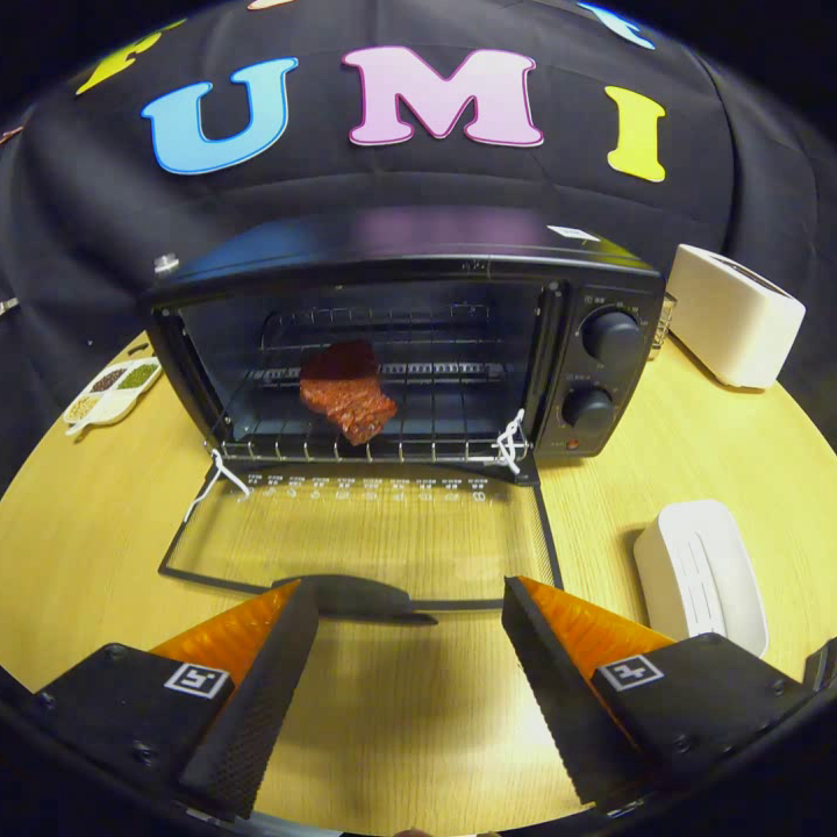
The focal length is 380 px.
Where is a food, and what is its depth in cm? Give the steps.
Pixel: (343, 396)
Edges: (312, 409), (378, 381)
Span in the image = sqrt((378 - 312)^2 + (409 - 381)^2) = 72 px
Physical span: about 5.1 cm
Depth = focal length * physical span / span in the image = 380 * 5.1 / 72 = 26.9 cm
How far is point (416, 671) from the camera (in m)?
0.18
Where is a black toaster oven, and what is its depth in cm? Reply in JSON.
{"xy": [524, 391], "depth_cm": 24.7}
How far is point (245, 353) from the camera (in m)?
0.31
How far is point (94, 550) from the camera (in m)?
0.26
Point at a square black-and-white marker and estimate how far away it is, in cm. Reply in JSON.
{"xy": [199, 681], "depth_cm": 6.0}
